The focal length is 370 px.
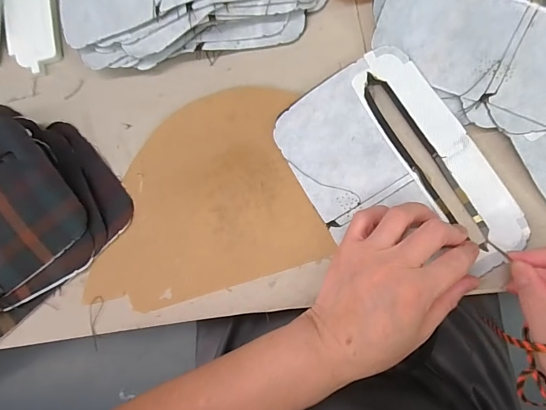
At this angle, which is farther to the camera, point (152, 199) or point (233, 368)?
point (152, 199)

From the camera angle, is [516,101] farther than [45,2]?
No

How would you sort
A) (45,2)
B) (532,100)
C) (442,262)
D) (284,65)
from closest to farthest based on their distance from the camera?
(442,262), (532,100), (284,65), (45,2)

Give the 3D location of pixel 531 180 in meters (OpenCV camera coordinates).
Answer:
(0.197, -0.019, 0.263)

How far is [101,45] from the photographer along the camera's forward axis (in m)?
0.337

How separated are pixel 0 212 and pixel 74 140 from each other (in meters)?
0.088

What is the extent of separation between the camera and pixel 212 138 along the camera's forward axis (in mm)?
330

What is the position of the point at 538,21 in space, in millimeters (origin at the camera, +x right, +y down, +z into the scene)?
(204, -141, 263)

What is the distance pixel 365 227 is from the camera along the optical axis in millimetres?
266

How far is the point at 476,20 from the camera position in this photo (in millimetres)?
273

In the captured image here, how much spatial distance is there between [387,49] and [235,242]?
203mm

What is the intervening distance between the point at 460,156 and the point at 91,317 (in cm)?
34.2

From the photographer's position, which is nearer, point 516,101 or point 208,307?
point 516,101

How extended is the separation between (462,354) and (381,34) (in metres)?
0.373

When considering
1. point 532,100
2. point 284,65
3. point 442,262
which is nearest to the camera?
point 442,262

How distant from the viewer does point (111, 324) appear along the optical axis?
1.122 ft

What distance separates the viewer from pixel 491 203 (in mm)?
268

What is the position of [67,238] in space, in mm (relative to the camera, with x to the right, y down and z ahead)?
(-181, 30, 342)

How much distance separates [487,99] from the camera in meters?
0.268

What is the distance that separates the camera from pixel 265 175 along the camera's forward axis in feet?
1.038

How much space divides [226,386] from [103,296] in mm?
146

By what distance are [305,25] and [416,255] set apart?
21.9 cm

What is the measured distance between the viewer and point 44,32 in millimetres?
376
